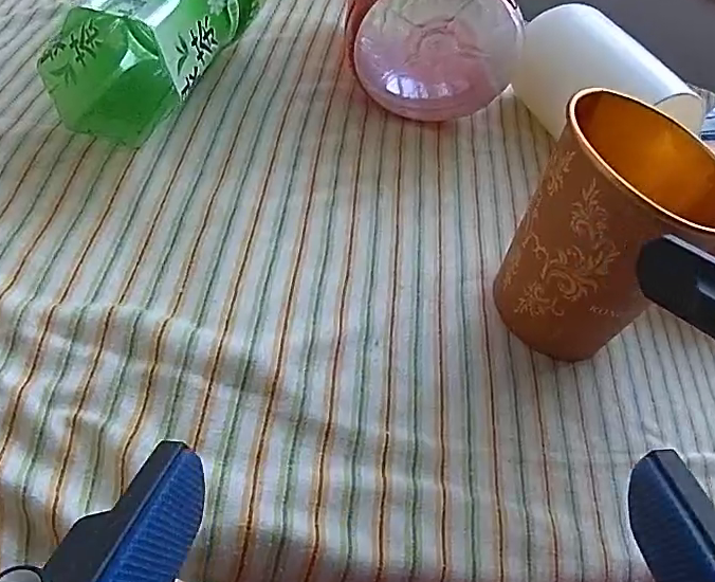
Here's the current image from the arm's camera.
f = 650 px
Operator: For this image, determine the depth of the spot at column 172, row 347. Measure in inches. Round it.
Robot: 8 inches.
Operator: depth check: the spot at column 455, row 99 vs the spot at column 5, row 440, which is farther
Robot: The spot at column 455, row 99.
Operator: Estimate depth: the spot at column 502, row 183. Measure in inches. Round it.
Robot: 12 inches.
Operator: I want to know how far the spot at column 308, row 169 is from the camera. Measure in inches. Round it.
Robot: 11 inches.
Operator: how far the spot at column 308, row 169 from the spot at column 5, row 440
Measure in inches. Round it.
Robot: 6 inches.
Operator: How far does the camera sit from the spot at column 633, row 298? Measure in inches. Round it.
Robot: 8 inches.
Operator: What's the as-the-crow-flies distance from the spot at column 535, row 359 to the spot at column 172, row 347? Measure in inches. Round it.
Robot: 5 inches.
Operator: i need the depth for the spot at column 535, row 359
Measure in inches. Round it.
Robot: 9 inches.
